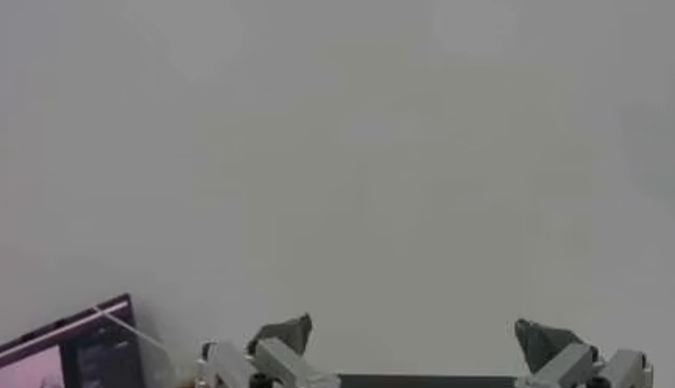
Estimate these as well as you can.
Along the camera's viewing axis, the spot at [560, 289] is 66.0 cm out.
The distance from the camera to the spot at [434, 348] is 72.0 cm.
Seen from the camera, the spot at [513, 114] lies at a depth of 67.1 cm.
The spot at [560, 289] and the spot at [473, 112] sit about 26.6 cm from each other.
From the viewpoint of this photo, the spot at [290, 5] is 76.7 cm away.
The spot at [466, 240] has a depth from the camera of 69.9 cm.
